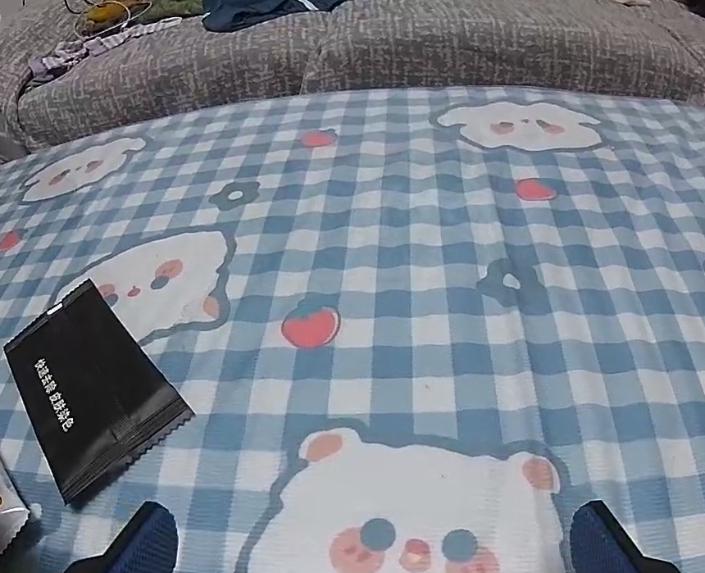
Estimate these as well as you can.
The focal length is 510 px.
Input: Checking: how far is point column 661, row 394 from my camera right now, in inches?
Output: Around 6.3 in.
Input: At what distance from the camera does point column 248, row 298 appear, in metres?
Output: 0.217 m, roughly.
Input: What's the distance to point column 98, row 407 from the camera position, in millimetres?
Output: Around 179 mm.
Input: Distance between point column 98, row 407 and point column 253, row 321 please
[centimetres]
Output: The distance is about 7.3 cm.
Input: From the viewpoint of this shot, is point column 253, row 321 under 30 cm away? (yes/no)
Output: Yes.
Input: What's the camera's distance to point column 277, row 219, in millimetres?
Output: I'd say 257 mm.
